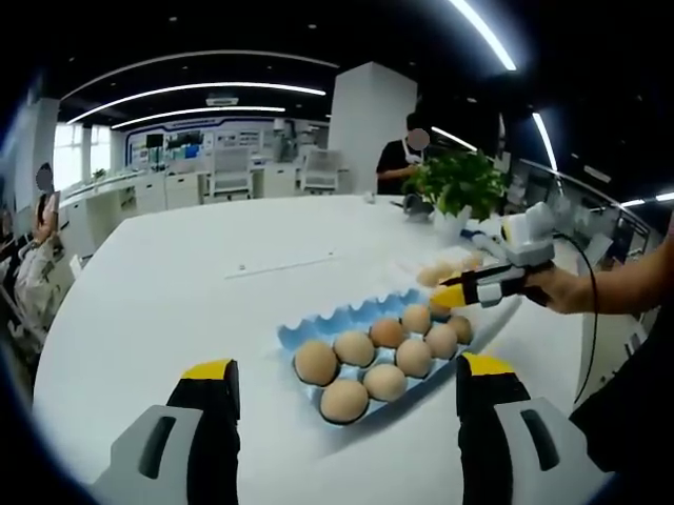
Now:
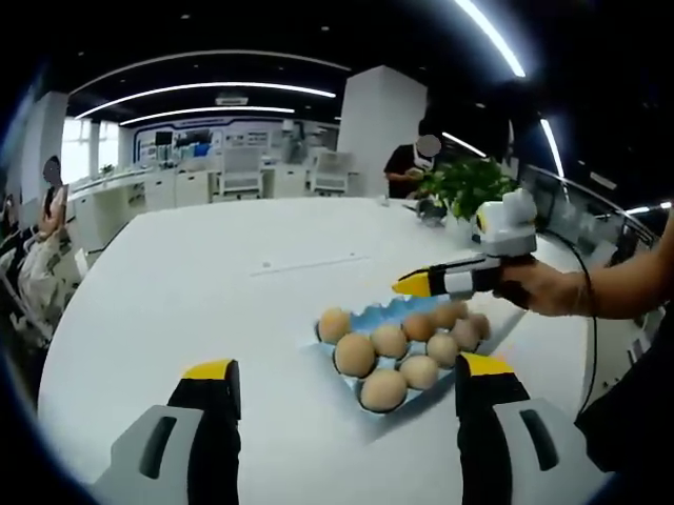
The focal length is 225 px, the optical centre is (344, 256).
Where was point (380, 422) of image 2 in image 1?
[340, 434]
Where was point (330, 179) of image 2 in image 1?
[320, 177]
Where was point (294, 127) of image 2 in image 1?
[285, 126]
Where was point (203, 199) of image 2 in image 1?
[194, 201]
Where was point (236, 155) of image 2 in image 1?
[226, 155]
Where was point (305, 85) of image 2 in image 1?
[295, 84]
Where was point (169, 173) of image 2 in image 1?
[159, 175]
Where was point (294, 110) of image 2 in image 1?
[285, 109]
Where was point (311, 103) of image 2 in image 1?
[301, 102]
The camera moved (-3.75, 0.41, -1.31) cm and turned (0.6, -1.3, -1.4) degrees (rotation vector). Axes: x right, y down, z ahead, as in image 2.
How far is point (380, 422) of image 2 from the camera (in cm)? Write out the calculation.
Same point in image 1: (340, 434)
Lens distortion: too large to triangulate
Estimated depth ≈ 18.3 cm
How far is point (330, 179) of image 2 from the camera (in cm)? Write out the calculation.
Same point in image 1: (320, 177)
Lens distortion: small
Without the rotation = (320, 177) rotated by (-0.6, 1.3, 1.4) degrees = (327, 179)
Parallax in x = 327 − 330 = -3 px, too small to triangulate
Estimated depth ≈ 272.6 cm
